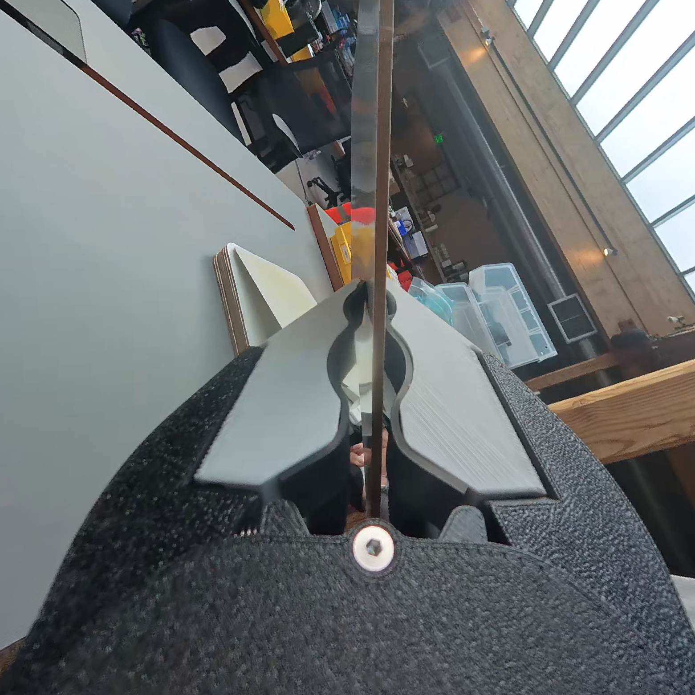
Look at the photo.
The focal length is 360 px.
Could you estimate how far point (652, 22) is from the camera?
roughly 4.224 m
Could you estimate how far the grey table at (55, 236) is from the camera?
roughly 0.347 m
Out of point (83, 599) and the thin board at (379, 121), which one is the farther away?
the thin board at (379, 121)
